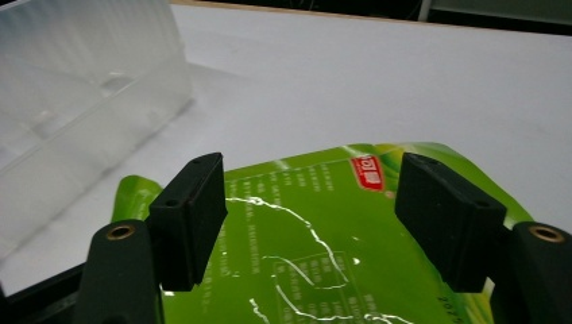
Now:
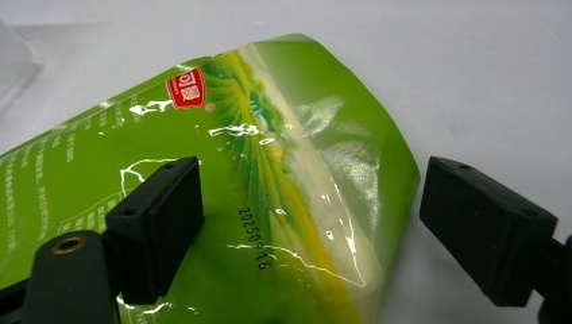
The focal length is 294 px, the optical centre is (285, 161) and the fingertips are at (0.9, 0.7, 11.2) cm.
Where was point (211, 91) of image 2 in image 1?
[388, 180]
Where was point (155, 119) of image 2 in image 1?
[346, 192]
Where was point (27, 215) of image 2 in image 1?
[236, 247]
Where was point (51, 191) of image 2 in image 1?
[261, 231]
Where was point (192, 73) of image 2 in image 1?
[372, 160]
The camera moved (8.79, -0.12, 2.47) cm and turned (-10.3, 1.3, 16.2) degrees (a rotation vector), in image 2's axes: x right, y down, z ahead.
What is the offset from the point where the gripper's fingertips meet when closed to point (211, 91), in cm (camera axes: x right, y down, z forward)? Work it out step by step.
In image 1: (388, 180)
Lens distortion: small
Corrected for the turn = (388, 180) rotated by (10.3, -1.3, -16.2) degrees = (376, 99)
Parallax in x = 376 - 211 = 165 px
Pixels from centre = 376 - 285 = 91 px
Depth = (focal length * move right - pixels from centre * move ahead) / parallax = (294 * 8.79 - 91 * 2.47) / 165 = (2584.26 - 224.77) / 165 = 2359.49 / 165 = 14.3 cm
Right of the camera = (x - centre x) * depth / focal length = (211 - 285) * 14.3 / 294 = -3.6 cm
Down from the camera = (y - centre y) * depth / focal length = (91 - 161) * 14.3 / 294 = -3.4 cm
Offset = (right, down, depth) - fingertips = (-3.6, -3.4, 14.3) - (0.9, 0.7, 11.2) = (-4.5, -4.1, 3.1) cm
Is that point where the fingertips would close? no
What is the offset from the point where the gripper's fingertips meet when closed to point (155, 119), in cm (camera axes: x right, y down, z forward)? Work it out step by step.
In image 1: (346, 192)
Lens distortion: small
Corrected for the turn = (346, 192) rotated by (10.3, -1.3, -16.2) degrees = (338, 122)
Parallax in x = 338 - 155 = 183 px
Pixels from centre = 338 - 285 = 53 px
Depth = (focal length * move right - pixels from centre * move ahead) / parallax = (294 * 8.79 - 53 * 2.47) / 183 = (2584.26 - 130.91) / 183 = 2453.35 / 183 = 13.4 cm
Right of the camera = (x - centre x) * depth / focal length = (155 - 285) * 13.4 / 294 = -5.9 cm
Down from the camera = (y - centre y) * depth / focal length = (119 - 161) * 13.4 / 294 = -1.9 cm
Offset = (right, down, depth) - fingertips = (-5.9, -1.9, 13.4) - (0.9, 0.7, 11.2) = (-6.8, -2.6, 2.2) cm
Is that point where the fingertips would close? no
